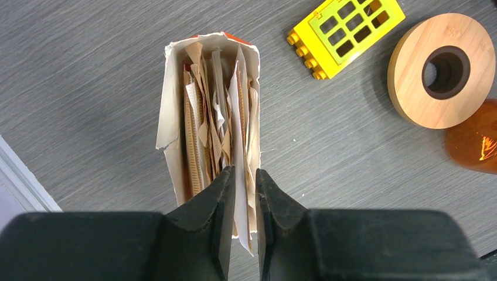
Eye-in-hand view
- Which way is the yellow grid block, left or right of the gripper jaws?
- Right!
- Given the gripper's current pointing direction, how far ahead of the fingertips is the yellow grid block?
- Around 16cm to go.
